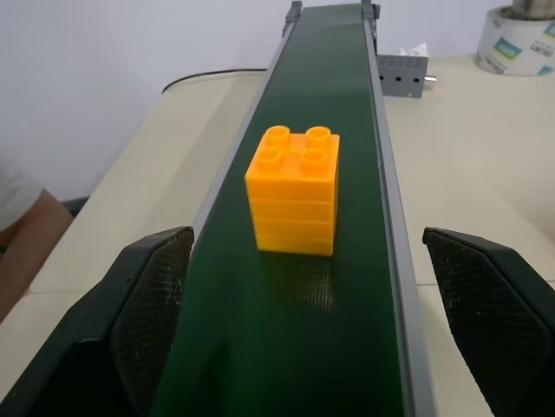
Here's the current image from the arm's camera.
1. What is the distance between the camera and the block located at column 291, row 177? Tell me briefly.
Looks like 10.7 cm.
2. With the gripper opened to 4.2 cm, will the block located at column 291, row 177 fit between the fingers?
Yep
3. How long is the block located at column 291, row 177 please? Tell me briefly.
Probably 4.3 cm.
